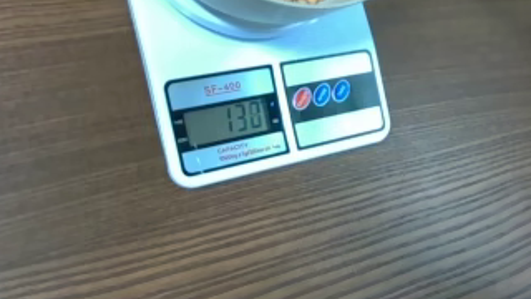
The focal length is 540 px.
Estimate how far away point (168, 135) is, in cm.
30.2
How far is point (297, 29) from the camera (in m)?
0.339
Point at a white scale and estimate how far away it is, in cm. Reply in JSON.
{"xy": [269, 97], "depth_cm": 32.8}
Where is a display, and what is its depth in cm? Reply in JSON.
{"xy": [228, 122], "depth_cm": 31.7}
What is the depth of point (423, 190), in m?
0.384
